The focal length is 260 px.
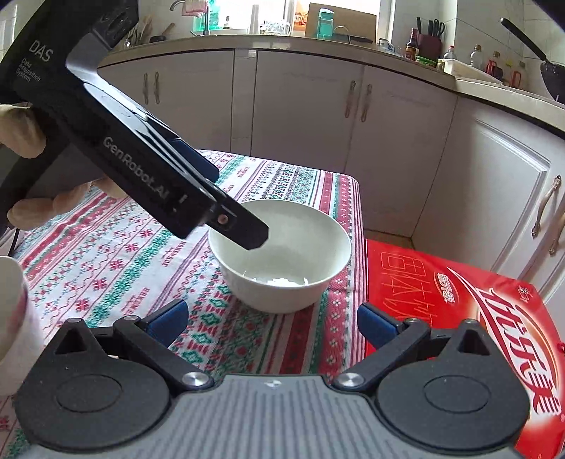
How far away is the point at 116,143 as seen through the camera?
8.0 cm

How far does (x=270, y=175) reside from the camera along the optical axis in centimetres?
41.1

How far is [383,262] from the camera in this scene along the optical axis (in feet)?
0.923

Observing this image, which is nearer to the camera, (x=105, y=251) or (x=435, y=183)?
(x=105, y=251)

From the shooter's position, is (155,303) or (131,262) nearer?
(155,303)

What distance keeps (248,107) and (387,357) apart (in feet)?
3.276

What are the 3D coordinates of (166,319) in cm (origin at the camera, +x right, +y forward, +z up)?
(-4.7, 10.5, -3.3)

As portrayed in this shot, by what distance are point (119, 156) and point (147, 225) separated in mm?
220

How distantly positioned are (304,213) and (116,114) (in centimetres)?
18.4

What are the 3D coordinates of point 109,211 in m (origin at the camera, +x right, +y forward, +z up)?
(-0.216, 0.298, 0.041)

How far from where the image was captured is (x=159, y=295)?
208mm

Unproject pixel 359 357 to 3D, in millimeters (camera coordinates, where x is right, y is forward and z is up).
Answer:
(64, 177, -86)

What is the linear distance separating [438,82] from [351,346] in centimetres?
93.6

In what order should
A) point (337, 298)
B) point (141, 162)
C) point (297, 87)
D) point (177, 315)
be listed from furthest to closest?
point (297, 87) → point (337, 298) → point (177, 315) → point (141, 162)

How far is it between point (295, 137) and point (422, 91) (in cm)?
52.0

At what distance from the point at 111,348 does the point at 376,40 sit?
58.34 inches

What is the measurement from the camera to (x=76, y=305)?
18.2 centimetres

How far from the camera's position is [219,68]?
31.92 inches

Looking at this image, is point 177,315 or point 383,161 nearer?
point 177,315

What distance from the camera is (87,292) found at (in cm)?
19.6

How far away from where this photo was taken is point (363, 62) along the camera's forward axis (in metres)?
0.707

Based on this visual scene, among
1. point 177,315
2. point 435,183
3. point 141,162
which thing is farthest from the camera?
point 435,183

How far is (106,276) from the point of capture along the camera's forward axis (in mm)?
214
